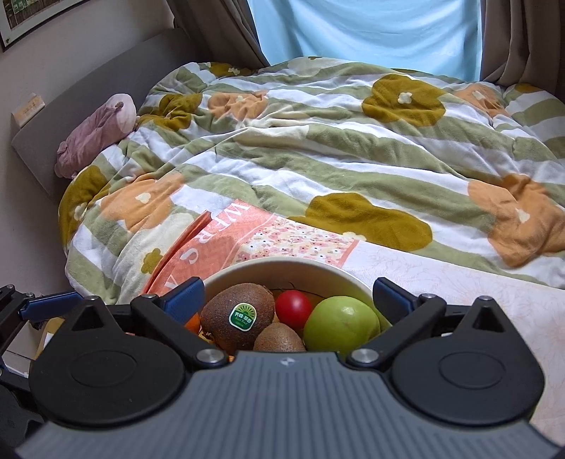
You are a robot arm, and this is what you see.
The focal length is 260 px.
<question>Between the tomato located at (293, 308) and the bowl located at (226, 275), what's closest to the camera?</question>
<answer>The tomato</answer>
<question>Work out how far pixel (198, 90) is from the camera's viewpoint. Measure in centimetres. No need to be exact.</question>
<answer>101 cm</answer>
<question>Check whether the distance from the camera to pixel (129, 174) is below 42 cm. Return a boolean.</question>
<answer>False</answer>
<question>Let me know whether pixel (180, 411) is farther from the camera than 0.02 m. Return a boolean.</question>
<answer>True</answer>
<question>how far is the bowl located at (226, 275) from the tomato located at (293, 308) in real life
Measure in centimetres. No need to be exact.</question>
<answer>7 cm</answer>
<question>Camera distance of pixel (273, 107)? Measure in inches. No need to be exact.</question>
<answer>32 in</answer>
